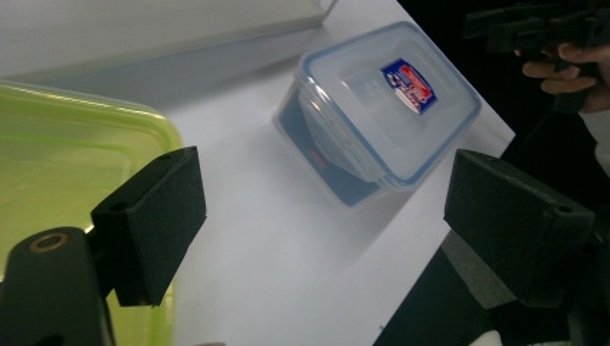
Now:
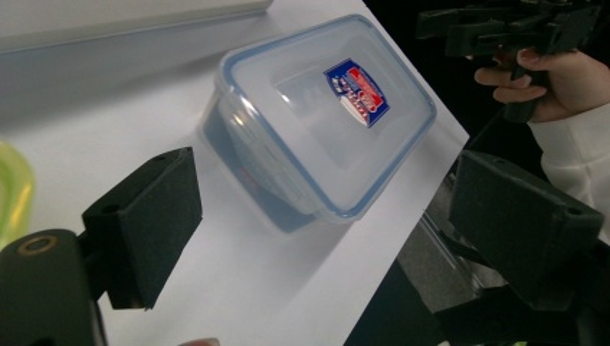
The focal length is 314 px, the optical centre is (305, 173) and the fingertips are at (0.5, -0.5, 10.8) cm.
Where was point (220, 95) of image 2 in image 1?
[299, 87]
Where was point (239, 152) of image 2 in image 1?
[313, 133]
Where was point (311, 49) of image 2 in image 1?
[369, 50]
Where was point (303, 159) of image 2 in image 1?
[368, 137]
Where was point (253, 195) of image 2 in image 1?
[321, 172]
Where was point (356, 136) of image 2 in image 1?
[410, 121]
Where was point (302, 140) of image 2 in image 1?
[366, 123]
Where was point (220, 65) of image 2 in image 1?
[299, 63]
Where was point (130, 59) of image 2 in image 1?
[219, 65]
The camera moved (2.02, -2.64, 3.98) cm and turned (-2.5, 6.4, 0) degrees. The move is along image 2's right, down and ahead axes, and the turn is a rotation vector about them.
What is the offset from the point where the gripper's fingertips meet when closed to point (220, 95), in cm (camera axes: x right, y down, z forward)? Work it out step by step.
Match in image 1: (299, 87)
Lens distortion: small
With the camera's turn undone = (299, 87) rotated by (2.5, -6.4, 0) degrees = (263, 71)
Shift in x = 263 - 220 = 43 px
Pixels from centre = 263 - 305 = -42 px
Depth = (focal length * move right - pixels from centre * move ahead) / shift = (314 * 2.02 - (-42) * 3.98) / 43 = (634.28 - (-167.16)) / 43 = 801.44 / 43 = 18.6 cm
Right of the camera = (x - centre x) * depth / focal length = (220 - 305) * 18.6 / 314 = -5.0 cm
Down from the camera = (y - centre y) * depth / focal length = (95 - 173) * 18.6 / 314 = -4.6 cm
From the fingertips = (right, down, depth) - fingertips = (-5.0, -4.6, 18.6) - (0.5, -0.5, 10.8) = (-5.5, -4.1, 7.8) cm
Would the fingertips close on that exact spot? no
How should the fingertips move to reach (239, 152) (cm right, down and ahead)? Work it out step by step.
Match in image 1: (313, 133)
Lens distortion: small
With the camera's turn undone = (313, 133) rotated by (2.5, -6.4, 0) degrees = (278, 119)
Shift in x = 278 - 239 = 39 px
Pixels from centre = 278 - 305 = -27 px
Depth = (focal length * move right - pixels from centre * move ahead) / shift = (314 * 2.02 - (-27) * 3.98) / 39 = (634.28 - (-107.46)) / 39 = 741.74 / 39 = 19.0 cm
Right of the camera = (x - centre x) * depth / focal length = (239 - 305) * 19.0 / 314 = -4.0 cm
Down from the camera = (y - centre y) * depth / focal length = (152 - 173) * 19.0 / 314 = -1.3 cm
From the fingertips = (right, down, depth) - fingertips = (-4.0, -1.3, 19.0) - (0.5, -0.5, 10.8) = (-4.5, -0.8, 8.2) cm
Would the fingertips close on that exact spot? no
